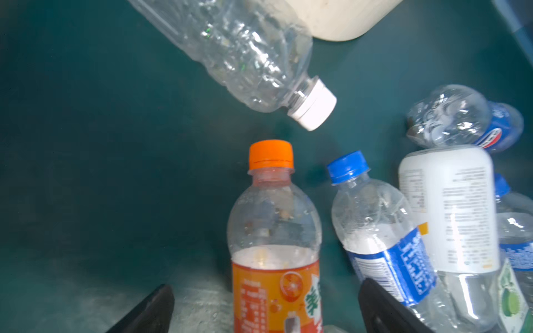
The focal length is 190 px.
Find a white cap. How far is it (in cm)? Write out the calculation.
Pixel: (315, 109)
Opposite edges: (305, 98), (327, 117)
Apparent size = sqrt((327 - 305)^2 + (117 - 98)^2) = 29 px
True size ≈ 2.1 cm
Distance = focal length * true size / apparent size = 190 * 2.1 / 29 = 13.8 cm
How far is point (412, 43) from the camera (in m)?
0.236
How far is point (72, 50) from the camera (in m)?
0.119
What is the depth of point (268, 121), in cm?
16.1
